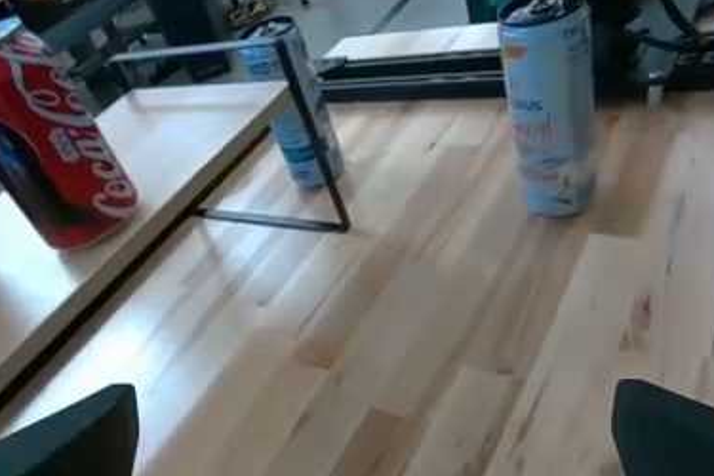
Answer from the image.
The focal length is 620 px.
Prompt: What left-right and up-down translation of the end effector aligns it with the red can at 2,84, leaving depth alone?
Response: Left: 6.8 inches, then up: 2.2 inches.

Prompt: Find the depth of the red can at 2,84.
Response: 12.4 inches.

